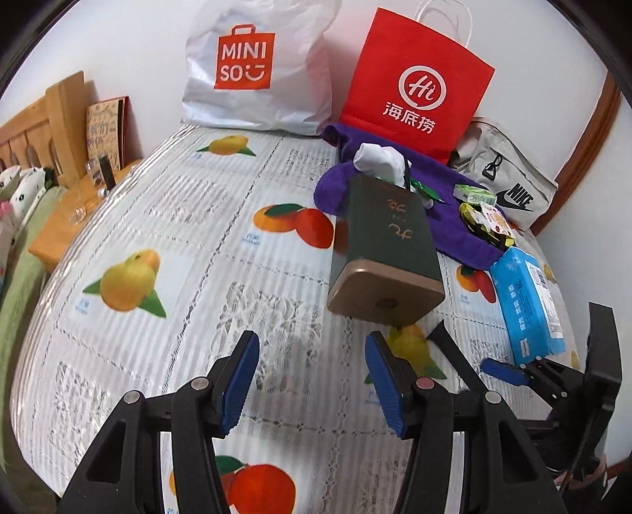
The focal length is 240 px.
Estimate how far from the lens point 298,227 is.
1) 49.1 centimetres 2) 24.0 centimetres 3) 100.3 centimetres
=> 2
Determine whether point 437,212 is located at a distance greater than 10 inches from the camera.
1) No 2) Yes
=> 2
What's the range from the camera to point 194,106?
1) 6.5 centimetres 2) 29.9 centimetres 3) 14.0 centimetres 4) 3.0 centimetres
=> 2
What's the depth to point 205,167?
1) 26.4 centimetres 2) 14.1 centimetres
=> 1
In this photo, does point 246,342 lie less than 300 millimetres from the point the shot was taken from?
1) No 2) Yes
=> 2
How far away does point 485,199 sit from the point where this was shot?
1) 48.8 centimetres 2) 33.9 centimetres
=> 2
